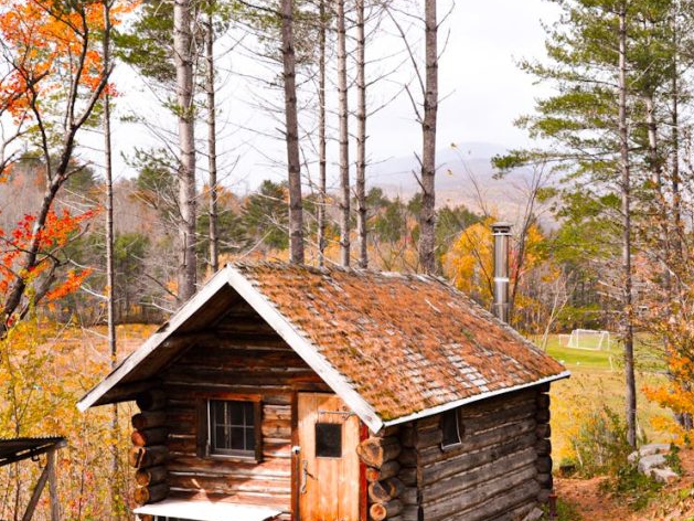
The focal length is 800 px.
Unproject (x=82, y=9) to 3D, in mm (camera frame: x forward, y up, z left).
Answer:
(16397, 5141, 5430)

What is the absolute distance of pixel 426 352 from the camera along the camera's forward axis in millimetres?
12958

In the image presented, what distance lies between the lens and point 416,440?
37.4ft

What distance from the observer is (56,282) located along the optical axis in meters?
43.2

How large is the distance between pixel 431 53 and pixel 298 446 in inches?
371

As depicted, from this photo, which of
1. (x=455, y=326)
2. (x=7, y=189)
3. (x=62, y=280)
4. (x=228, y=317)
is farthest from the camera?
(x=7, y=189)

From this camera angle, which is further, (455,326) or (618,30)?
(618,30)

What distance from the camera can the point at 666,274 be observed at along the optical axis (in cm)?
1992

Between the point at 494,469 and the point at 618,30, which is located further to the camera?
the point at 618,30

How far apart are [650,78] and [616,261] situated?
17.9ft

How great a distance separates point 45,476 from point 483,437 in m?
7.42

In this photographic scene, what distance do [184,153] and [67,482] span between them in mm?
9815

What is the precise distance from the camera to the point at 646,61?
2331cm

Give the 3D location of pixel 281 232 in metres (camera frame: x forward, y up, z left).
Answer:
(51.03, 1.78, 4.16)

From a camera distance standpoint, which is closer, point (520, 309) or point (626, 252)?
point (626, 252)

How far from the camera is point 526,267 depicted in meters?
27.5

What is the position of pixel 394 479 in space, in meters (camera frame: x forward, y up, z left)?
(11.31, -3.11, -0.67)

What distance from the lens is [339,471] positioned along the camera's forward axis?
1177cm

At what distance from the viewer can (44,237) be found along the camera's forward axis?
60.9 feet

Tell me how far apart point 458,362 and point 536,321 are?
65.9 ft

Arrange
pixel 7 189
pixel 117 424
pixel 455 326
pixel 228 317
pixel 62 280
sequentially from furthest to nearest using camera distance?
1. pixel 7 189
2. pixel 62 280
3. pixel 117 424
4. pixel 455 326
5. pixel 228 317

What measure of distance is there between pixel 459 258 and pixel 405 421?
32.5m

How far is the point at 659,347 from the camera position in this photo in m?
21.5
